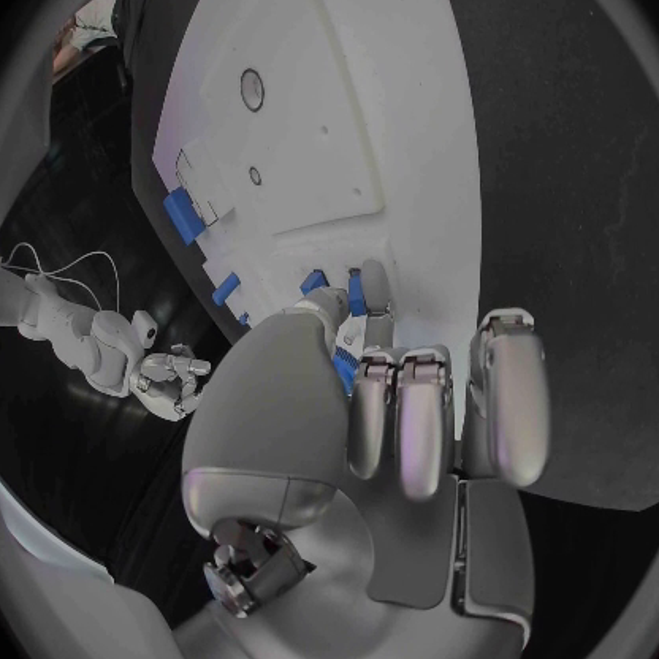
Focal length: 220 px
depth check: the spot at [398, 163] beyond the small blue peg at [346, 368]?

no

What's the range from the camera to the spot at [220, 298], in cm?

I'd say 24.7 centimetres.

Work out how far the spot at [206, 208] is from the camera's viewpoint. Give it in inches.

Around 7.3 inches.

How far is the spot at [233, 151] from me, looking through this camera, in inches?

I'd estimate 5.3 inches.

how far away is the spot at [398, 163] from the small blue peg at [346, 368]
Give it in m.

The distance is about 0.168 metres.

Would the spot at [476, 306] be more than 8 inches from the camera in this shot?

no

